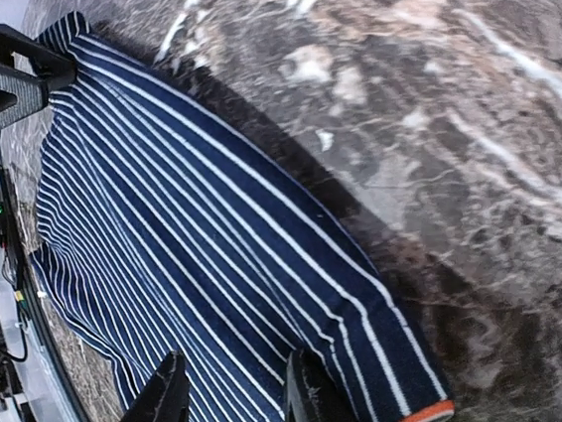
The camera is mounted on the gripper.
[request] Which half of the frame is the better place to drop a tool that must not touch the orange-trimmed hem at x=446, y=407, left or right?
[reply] Left.
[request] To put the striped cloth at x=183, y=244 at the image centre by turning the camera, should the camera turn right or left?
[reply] Left.
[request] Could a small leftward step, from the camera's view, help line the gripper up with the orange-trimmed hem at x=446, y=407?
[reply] No.
